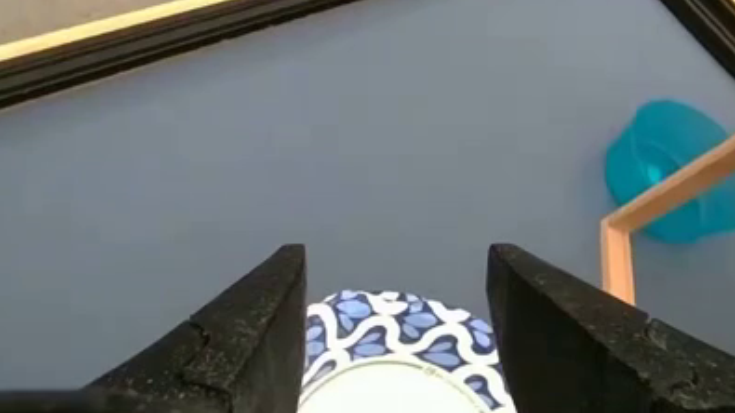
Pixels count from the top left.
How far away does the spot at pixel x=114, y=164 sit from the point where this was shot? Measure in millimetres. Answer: 367 millimetres
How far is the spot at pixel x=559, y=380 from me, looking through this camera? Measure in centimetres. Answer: 8.2 centimetres
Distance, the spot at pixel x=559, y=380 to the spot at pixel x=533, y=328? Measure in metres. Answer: 0.009 metres
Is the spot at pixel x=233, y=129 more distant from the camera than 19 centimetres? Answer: Yep
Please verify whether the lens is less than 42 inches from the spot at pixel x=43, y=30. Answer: Nope
